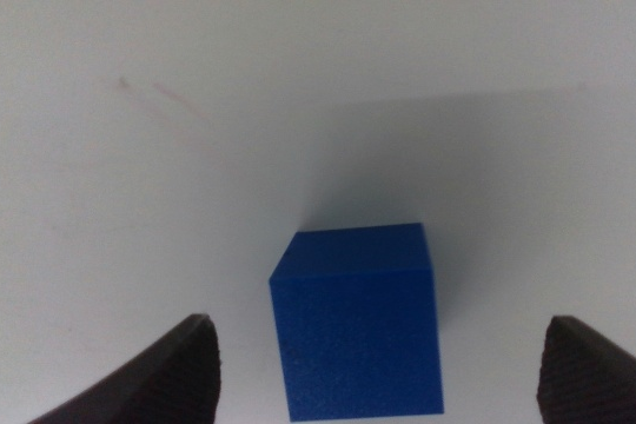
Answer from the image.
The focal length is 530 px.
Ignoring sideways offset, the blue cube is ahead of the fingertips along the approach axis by 4.0 centimeters.
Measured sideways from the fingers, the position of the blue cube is 0.5 centimeters to the left.
